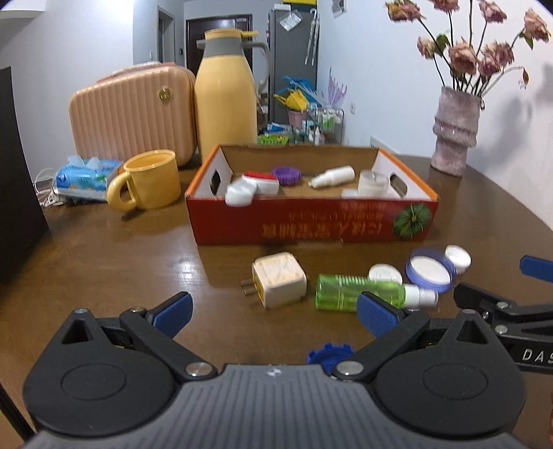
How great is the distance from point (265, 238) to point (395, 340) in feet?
0.823

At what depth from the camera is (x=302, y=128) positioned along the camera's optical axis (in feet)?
7.868

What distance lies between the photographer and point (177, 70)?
423mm

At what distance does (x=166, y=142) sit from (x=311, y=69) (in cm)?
273.6

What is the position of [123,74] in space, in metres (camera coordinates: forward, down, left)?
(0.444, -0.365, 0.355)

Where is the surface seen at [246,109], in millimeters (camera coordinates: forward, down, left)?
(505, -257, 63)

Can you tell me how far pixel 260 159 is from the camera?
48.5cm

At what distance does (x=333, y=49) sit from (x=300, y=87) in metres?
0.545

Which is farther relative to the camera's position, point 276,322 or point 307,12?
point 307,12

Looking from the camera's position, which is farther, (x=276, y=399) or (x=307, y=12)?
(x=307, y=12)

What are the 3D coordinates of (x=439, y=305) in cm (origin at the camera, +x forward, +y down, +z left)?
(23.7, 8.4, -18.3)

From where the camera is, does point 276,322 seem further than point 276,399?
Yes

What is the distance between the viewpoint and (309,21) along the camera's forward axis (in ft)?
7.243

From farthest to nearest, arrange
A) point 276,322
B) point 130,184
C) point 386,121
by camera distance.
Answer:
1. point 386,121
2. point 130,184
3. point 276,322

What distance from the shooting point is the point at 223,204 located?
0.286 metres

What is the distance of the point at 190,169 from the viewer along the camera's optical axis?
21.50 inches

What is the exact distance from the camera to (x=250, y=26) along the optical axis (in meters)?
3.370

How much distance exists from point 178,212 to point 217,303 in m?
0.201

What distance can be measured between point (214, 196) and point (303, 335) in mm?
239

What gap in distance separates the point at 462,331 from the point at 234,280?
23.4 cm

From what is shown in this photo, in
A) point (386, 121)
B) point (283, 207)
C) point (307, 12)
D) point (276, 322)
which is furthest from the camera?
point (307, 12)

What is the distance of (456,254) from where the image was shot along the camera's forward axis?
28.4 centimetres

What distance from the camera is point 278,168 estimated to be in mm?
492
